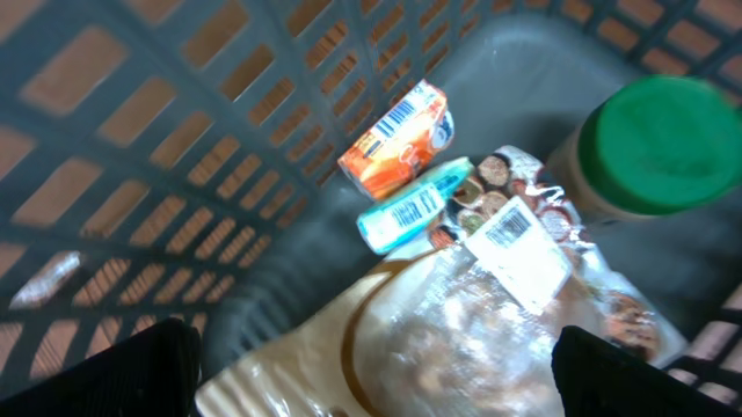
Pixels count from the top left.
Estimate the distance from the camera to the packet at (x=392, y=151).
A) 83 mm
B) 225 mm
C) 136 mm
B) 225 mm

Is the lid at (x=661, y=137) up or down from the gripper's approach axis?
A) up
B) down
A) up

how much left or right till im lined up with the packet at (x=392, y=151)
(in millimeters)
Right 13 mm

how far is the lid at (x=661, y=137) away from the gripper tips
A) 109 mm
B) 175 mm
B) 175 mm

